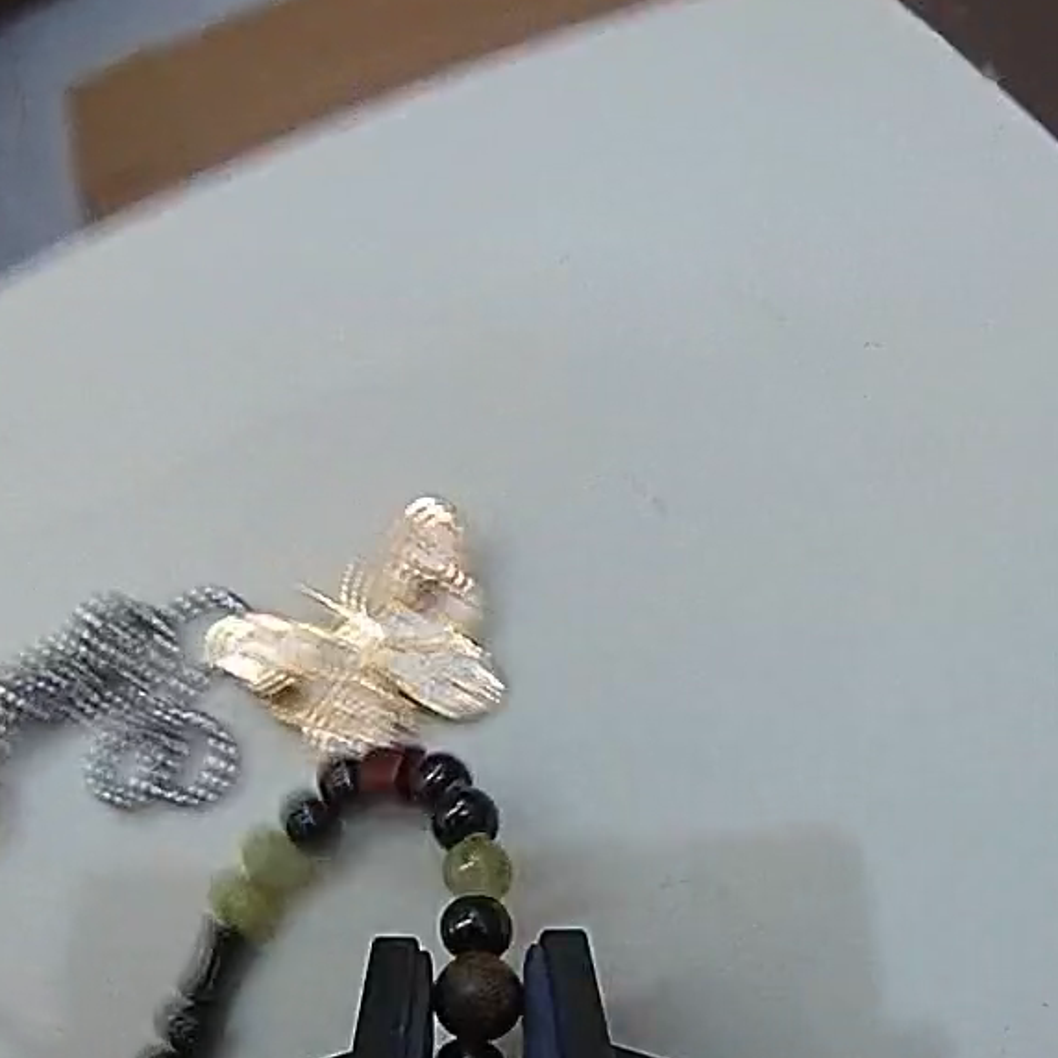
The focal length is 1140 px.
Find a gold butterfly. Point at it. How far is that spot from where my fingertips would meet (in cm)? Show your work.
Where the fingertips would meet: at (476, 997), depth: about 12.9 cm
Gold butterfly: at (393, 650), depth: about 16.3 cm
Forward = object depth - fingertip depth = 16.3 - 12.9 = 3.4 cm
Right of the fingertips: about -1.2 cm
Down from the fingertips: about -4.1 cm
Total distance = sqrt(forward^2 + right^2 + down^2) = sqrt(3.4^2 + (-1.2)^2 + (-4.1)^2) = 5.5 cm
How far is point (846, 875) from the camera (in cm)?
13.4
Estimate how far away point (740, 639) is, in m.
0.15
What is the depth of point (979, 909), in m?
0.13
